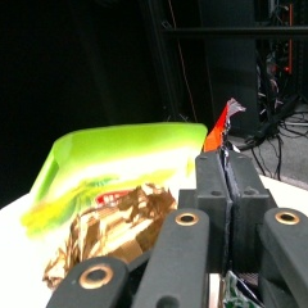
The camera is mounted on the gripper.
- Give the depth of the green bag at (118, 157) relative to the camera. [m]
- 0.230 meters, roughly.
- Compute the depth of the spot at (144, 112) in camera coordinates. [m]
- The camera is 1.581 meters from the spot at (144, 112).
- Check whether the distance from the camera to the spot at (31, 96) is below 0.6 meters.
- no
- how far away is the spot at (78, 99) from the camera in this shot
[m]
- About 1.309 meters.
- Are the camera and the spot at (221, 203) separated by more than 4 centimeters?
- yes
